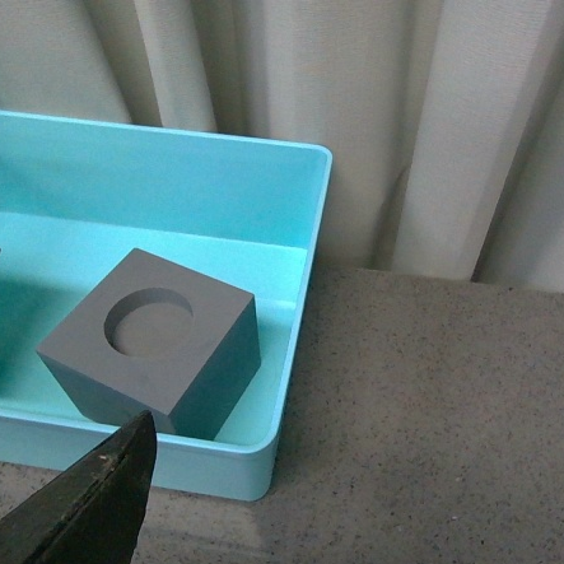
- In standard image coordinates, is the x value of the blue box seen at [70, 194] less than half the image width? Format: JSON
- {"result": "yes"}
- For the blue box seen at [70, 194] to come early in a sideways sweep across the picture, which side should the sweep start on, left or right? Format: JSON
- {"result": "left"}
